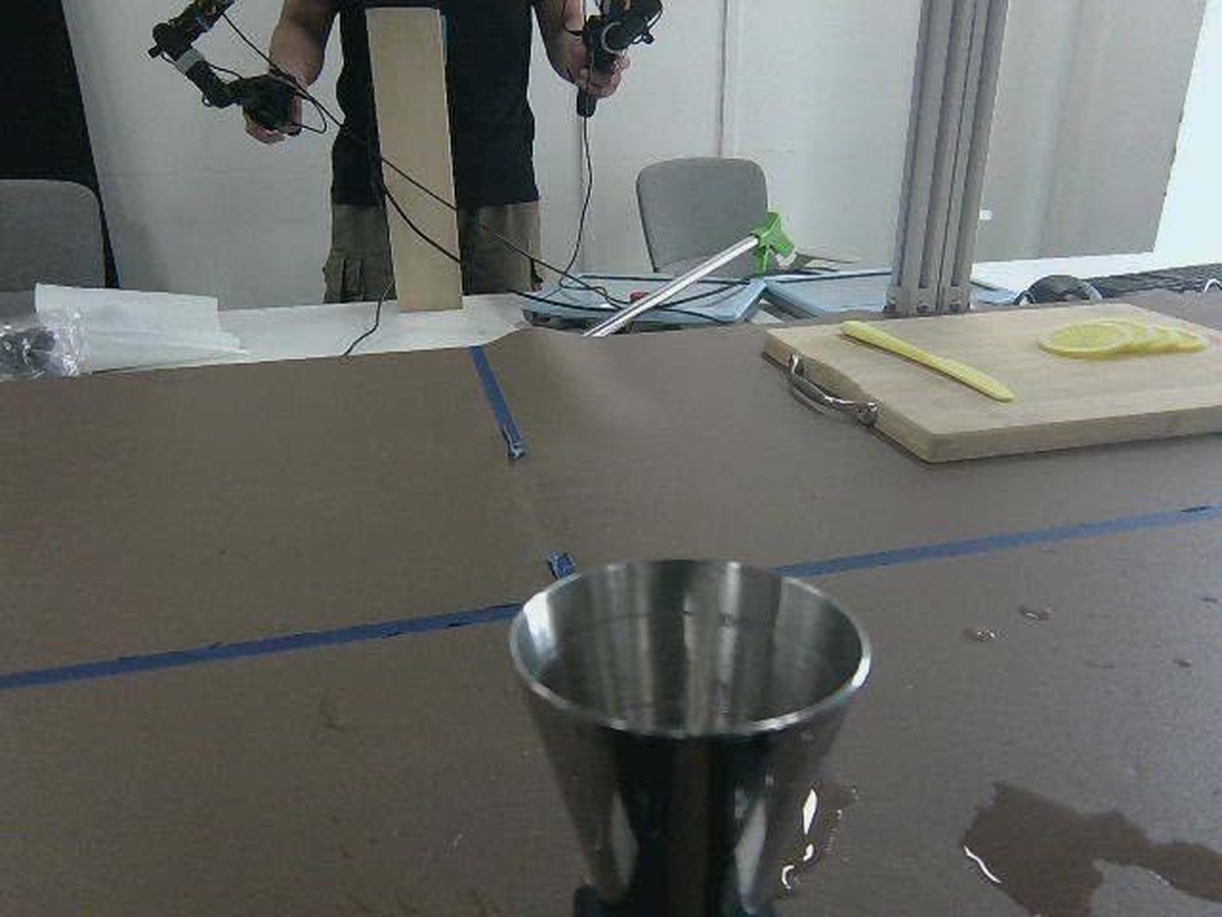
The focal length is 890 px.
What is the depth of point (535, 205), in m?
1.694
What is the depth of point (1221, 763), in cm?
26.7
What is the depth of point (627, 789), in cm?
15.3
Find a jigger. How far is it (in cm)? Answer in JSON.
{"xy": [694, 686], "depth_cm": 19.4}
